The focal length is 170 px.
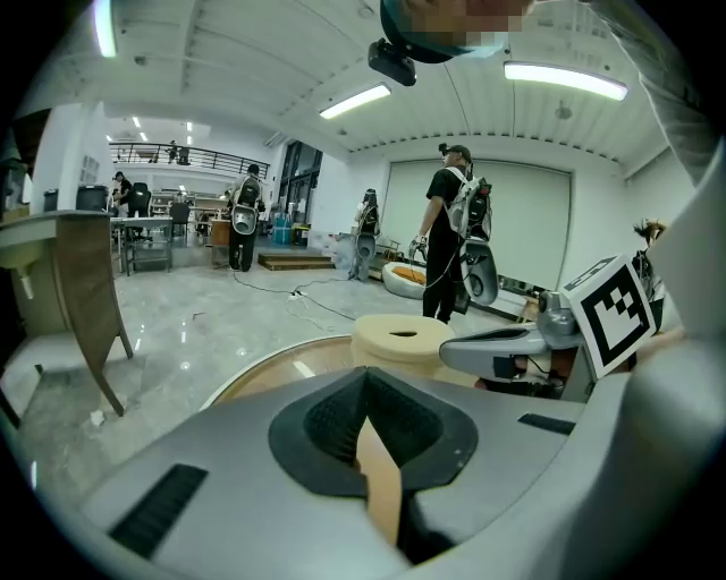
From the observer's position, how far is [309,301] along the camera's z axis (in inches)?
68.01

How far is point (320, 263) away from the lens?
3448mm

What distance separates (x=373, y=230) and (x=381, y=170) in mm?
1683

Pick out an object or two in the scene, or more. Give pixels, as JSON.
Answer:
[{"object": "slotted round box", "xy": [401, 337]}]

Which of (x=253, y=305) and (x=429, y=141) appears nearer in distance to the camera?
(x=253, y=305)

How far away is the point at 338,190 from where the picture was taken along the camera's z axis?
4377 mm

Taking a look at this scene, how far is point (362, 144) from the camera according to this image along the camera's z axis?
3.539 m

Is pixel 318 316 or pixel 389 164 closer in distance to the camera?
pixel 318 316

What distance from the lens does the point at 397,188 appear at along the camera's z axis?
349.9 cm

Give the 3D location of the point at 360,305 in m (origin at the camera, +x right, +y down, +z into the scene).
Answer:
(-0.037, 0.212, 1.957)

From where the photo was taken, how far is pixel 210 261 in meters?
2.294

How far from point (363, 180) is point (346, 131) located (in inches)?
48.48

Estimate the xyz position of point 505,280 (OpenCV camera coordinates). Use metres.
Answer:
(2.481, -0.117, 2.473)

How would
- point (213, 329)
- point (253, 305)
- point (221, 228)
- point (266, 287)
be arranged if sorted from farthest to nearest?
point (221, 228) → point (266, 287) → point (253, 305) → point (213, 329)

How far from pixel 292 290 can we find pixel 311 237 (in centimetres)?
332.1

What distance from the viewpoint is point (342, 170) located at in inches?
165.88

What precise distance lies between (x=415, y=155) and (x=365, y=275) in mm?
2722

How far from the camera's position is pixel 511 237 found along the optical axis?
2.301 meters
